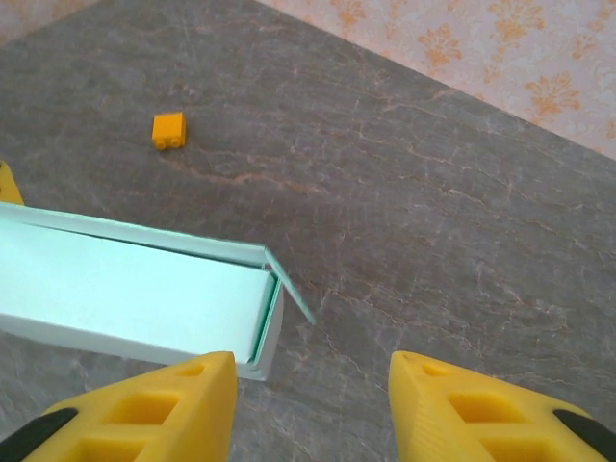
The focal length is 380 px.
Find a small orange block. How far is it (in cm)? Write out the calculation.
Pixel: (169, 125)
Endpoints: (152, 131), (185, 131)
Apparent span = 185 - 152 = 33 px
Real span: about 3.6 cm
Distance = focal length * real span / apparent span = 380 * 3.6 / 33 = 41.5 cm
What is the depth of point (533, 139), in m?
0.428
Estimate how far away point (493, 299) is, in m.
0.323
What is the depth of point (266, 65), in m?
0.506
